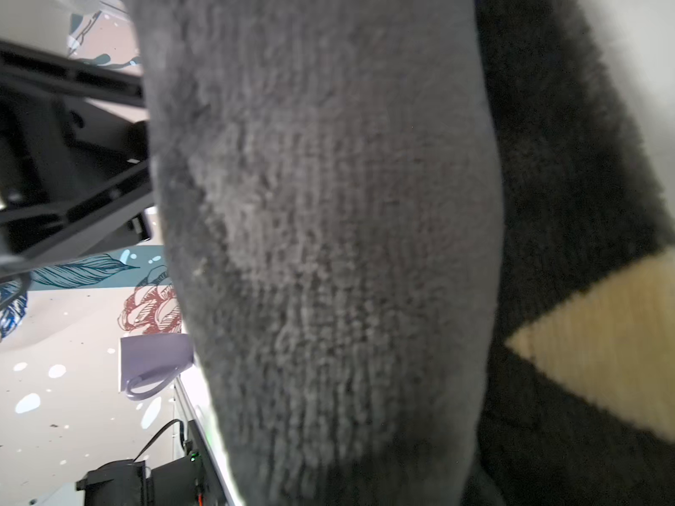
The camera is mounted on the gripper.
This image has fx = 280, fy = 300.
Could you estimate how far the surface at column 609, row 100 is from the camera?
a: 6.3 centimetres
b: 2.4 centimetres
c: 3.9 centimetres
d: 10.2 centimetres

a

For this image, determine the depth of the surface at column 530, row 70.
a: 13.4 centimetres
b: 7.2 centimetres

b

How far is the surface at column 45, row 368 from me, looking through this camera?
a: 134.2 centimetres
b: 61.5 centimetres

b

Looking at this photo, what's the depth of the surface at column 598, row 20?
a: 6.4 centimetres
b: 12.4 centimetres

a

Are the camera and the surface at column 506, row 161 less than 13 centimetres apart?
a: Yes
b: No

a

